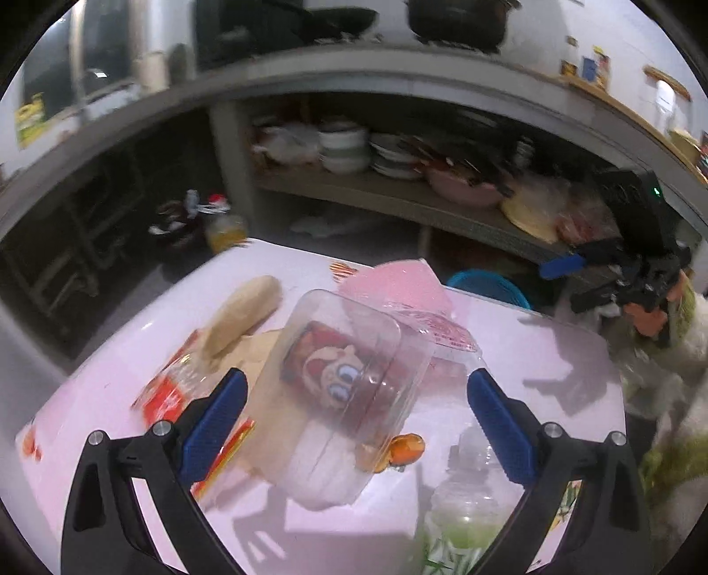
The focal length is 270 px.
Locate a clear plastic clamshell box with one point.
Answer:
[350, 376]

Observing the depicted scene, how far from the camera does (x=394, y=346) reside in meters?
0.190

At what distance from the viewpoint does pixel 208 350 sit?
21.9cm

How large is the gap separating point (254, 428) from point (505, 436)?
0.650 ft

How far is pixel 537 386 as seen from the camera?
0.226 m

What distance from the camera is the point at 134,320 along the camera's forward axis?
0.915 feet

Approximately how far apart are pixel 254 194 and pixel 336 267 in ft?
2.391

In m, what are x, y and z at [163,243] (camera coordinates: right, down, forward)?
(-0.729, -0.207, 0.843)

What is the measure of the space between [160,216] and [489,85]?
3.685 feet

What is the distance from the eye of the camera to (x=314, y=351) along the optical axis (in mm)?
194

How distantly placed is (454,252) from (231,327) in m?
0.934

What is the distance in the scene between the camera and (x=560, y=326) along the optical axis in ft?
0.906

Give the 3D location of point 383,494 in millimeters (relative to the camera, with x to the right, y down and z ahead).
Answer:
(23, 154, 171)

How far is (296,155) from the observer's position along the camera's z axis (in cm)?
82.1

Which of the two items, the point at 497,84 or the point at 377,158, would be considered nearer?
the point at 497,84

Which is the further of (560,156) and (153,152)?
(153,152)

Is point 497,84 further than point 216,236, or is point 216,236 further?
point 216,236

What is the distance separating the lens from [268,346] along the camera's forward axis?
9.81 inches
